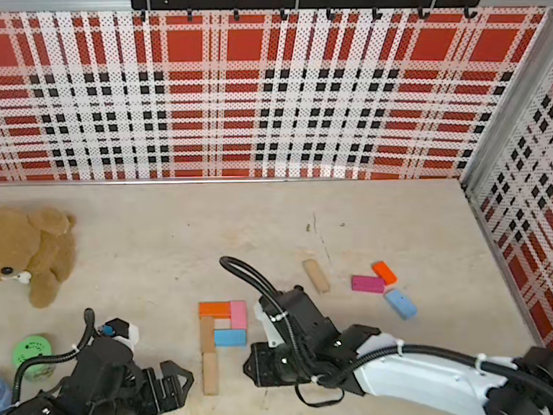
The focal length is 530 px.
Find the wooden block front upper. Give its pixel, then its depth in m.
(211, 359), 0.949 m
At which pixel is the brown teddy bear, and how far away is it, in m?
(36, 248), 0.957 m
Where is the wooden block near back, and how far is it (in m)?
(320, 281), 1.056 m
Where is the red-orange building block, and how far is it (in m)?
(380, 267), 1.075 m
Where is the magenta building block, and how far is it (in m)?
(357, 281), 1.058 m
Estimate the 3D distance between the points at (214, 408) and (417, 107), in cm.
75.3
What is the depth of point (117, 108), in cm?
112.5
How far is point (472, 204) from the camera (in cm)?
125.1
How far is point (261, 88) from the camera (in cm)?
109.4
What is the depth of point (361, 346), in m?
0.638
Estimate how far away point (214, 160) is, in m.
1.255
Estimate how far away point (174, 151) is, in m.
1.231
